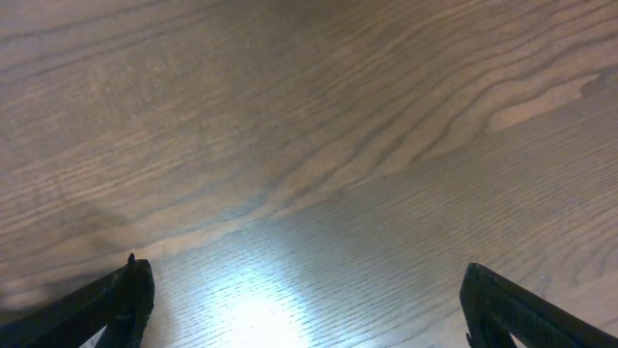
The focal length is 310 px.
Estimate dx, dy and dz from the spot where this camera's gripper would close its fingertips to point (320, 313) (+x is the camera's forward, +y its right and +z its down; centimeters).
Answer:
(21.0, 1.4, 10.3)

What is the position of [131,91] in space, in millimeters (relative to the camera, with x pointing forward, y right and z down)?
(279, -156, -73)

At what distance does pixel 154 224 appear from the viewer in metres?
0.290

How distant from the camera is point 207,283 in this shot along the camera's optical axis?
0.297 m

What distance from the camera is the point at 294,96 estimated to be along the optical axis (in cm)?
28.6

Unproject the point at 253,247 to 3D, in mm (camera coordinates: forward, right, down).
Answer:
(296, -50, 71)

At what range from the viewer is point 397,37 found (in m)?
0.285

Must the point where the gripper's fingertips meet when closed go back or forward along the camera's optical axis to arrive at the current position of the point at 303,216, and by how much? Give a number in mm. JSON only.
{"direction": "forward", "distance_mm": 201}

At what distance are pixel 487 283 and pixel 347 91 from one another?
0.230 meters

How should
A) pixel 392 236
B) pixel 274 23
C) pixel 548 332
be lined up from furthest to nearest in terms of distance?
pixel 392 236
pixel 274 23
pixel 548 332

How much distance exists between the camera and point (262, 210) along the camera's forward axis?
29.3 cm

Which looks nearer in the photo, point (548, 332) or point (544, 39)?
point (548, 332)

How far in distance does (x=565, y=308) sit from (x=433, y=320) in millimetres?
138

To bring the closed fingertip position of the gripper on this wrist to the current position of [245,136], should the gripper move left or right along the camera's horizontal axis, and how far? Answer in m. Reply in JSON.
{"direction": "left", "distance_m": 0.055}

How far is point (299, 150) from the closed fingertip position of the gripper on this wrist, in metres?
0.203

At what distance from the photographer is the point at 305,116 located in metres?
0.288

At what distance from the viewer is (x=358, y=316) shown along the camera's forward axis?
307 mm

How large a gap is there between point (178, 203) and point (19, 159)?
146 millimetres

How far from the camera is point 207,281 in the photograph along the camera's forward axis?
29.7 cm

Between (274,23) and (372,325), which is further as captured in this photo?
(372,325)

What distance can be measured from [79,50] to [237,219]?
20.4cm

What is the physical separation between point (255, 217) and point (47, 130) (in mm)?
202

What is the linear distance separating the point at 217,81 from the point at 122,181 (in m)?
0.126

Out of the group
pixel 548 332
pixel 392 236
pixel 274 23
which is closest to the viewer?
pixel 548 332

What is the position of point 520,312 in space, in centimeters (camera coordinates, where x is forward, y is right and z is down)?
(7.0, 4.9, 3.2)

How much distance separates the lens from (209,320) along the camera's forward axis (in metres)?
0.300

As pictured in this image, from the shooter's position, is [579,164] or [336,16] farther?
[579,164]
